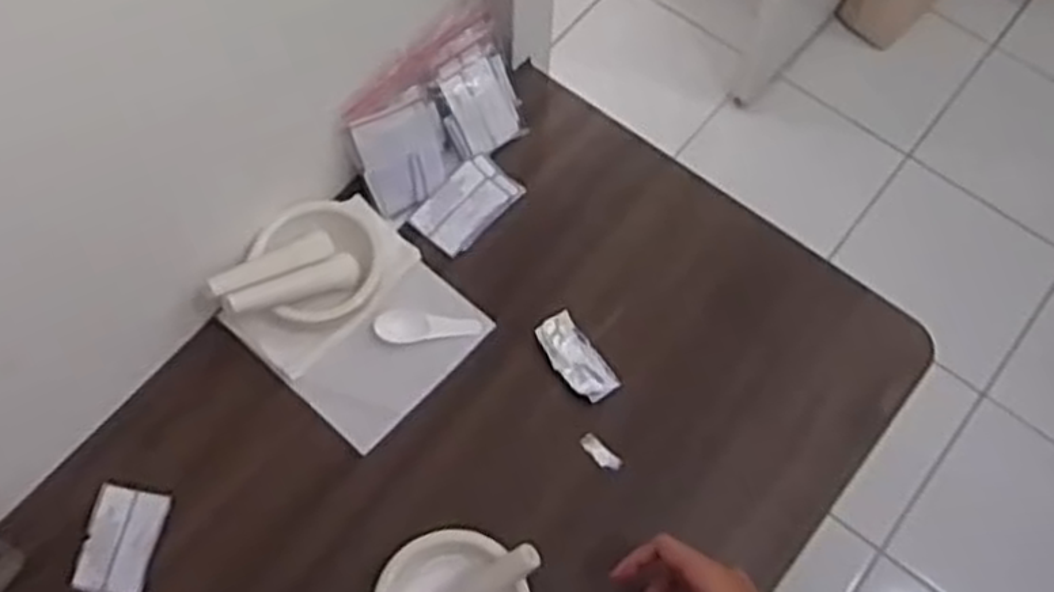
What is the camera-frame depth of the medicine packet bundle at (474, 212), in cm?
85.3
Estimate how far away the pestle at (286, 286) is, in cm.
77.2
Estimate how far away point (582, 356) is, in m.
0.795
